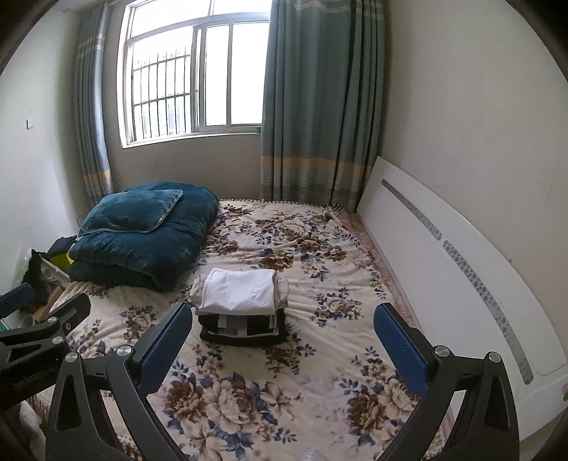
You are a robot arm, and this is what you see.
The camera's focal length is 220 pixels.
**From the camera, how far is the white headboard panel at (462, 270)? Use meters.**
0.609 meters

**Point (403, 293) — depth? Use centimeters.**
91.4 centimeters

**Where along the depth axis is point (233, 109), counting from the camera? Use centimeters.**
144.2 centimeters

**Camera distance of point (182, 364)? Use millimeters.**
586 millimeters

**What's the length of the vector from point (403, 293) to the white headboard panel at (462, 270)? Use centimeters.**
35.0 centimeters

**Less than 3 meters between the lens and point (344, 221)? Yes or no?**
yes

